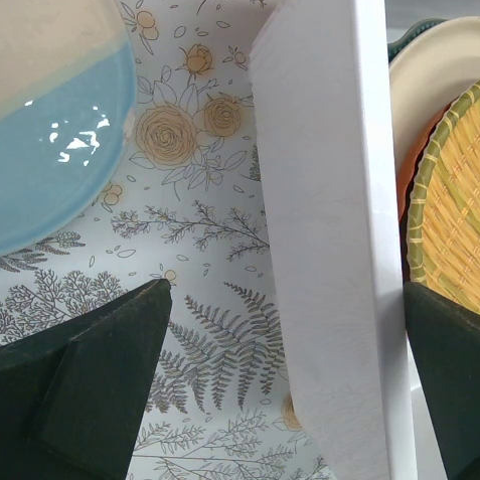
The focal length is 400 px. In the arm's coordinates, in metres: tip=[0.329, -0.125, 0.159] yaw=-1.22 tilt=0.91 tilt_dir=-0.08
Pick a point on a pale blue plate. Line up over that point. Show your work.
Pale blue plate: pixel (36, 148)
Spot straight below the gripper: (190, 254)
Gap right in the picture ≈ -0.089 m
Gap up in the picture ≈ 0.066 m
Picture right, in the arm's axes = (cos(yaw), sin(yaw)) = (cos(-1.22), sin(-1.22)) = (0.344, -0.939)
Picture up, in the arm's axes = (-sin(yaw), cos(yaw)) = (0.939, 0.344)
Move = gap right × picture right + gap up × picture up = -0.089 × (0.344, -0.939) + 0.066 × (0.939, 0.344) = (0.031, 0.106) m
New position = tip + move = (0.329, -0.125) + (0.031, 0.106) = (0.360, -0.019) m
Distance to move = √(0.031² + 0.106²) = 0.110 m
Already lined up (within 0.02 m)? 0.110 ≥ 0.02, so no
